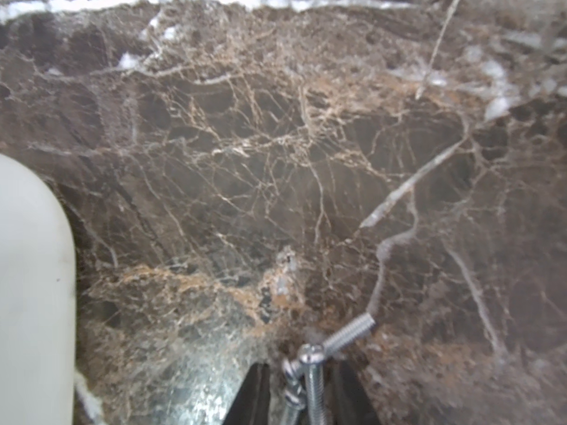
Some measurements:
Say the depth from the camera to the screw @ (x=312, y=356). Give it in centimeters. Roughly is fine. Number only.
10
